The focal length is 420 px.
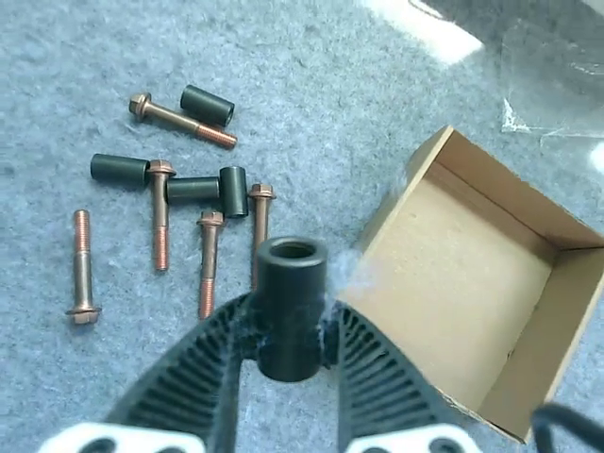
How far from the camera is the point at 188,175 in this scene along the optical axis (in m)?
0.303

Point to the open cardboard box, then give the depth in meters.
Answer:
(472, 282), 0.327 meters

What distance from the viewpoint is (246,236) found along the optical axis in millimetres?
304

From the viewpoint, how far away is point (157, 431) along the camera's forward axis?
78 mm

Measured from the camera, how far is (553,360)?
0.280 meters

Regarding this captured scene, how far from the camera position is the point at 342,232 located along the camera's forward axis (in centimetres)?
31.7

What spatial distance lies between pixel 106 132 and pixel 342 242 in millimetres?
184

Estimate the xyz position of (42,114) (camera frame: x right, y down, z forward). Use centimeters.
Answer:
(-18.5, -7.7, 29.2)

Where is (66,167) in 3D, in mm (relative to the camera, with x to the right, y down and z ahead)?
(-167, -41, 290)

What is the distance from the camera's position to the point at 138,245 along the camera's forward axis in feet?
0.955

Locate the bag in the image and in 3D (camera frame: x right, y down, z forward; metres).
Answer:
(558, 67), at (0.212, -0.138, 0.368)

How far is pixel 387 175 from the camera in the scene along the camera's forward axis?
0.329 metres

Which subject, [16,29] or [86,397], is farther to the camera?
[16,29]

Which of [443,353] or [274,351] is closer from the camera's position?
[274,351]

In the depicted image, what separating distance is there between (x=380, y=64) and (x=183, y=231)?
202 mm

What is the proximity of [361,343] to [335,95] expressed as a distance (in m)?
0.263

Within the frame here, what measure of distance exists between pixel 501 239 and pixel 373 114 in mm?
141

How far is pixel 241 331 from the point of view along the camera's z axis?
110 millimetres

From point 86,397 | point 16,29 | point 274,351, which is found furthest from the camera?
point 16,29
